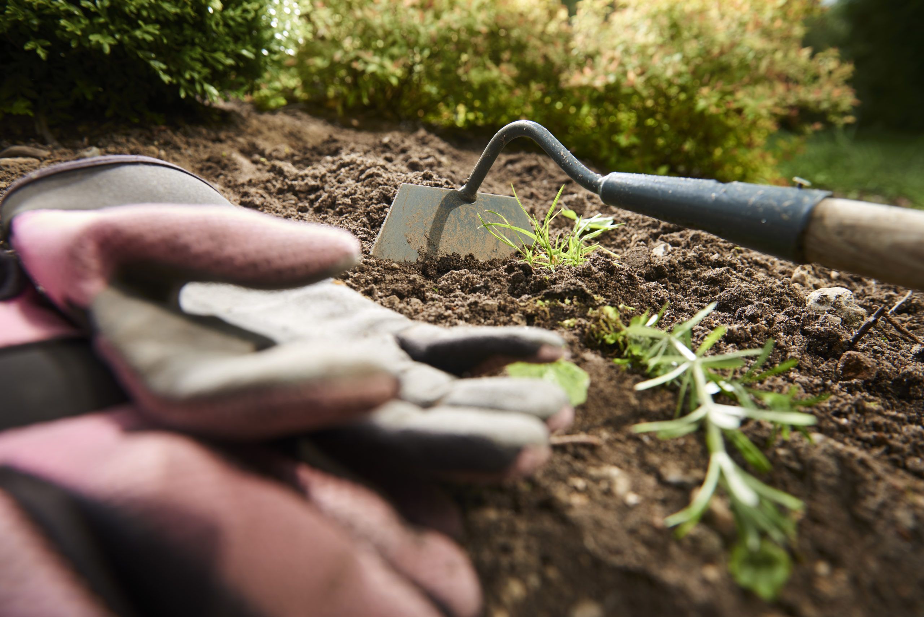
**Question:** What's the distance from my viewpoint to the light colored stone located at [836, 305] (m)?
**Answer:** Roughly 0.377 meters from the viewpoint.

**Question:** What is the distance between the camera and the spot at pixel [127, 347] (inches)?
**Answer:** That's 7.5 inches.

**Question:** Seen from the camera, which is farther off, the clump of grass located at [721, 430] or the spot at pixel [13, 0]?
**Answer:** The spot at pixel [13, 0] is the farther one.

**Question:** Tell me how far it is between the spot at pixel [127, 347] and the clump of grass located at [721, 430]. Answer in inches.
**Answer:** It's about 9.4 inches.

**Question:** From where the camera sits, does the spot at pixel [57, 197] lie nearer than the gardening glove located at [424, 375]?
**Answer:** Nope

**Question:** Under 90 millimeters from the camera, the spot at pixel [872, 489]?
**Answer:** Nope

